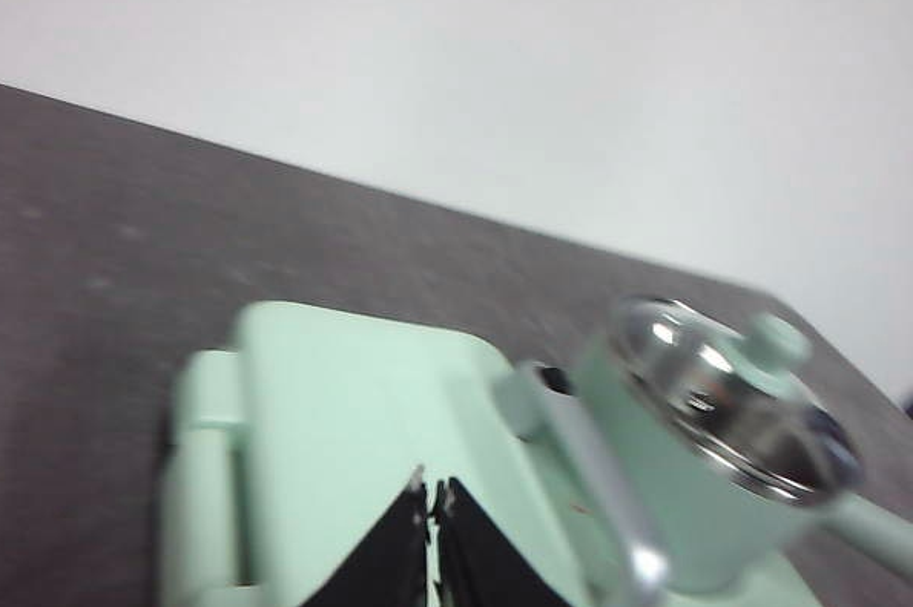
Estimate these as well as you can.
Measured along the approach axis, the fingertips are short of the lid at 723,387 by 9.4 inches.
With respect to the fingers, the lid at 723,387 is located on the right.
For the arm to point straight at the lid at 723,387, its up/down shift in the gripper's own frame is 3.4 inches down.
